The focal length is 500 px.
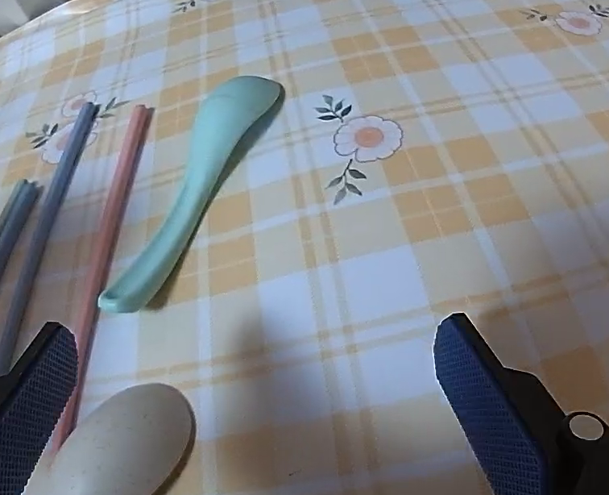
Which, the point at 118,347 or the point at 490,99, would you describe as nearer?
the point at 118,347

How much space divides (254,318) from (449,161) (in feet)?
0.328

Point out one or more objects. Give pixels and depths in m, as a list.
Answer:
- beige spoon [115, 454]: 0.139 m
- teal spoon [196, 188]: 0.207 m

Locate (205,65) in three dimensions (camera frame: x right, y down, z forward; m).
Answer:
(-0.058, -0.109, 0.281)

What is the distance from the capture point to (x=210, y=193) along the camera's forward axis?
209mm

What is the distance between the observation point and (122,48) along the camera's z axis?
322 millimetres

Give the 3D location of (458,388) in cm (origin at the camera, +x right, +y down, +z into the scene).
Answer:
(3.4, 3.1, 10.4)

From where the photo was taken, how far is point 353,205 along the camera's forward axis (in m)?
0.192

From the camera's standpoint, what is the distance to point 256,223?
0.647ft

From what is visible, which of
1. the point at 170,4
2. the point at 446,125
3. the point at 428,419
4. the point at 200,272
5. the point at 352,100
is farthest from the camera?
the point at 170,4

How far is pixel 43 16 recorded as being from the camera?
0.384 meters

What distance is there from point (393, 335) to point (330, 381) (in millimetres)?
25

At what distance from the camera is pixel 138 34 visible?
33.0 cm

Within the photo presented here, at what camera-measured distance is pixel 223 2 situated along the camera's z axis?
0.331m

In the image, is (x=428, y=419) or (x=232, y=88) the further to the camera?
(x=232, y=88)

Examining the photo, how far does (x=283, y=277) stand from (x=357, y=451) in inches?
2.70

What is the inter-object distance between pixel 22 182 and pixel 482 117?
0.798 ft

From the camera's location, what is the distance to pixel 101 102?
283mm
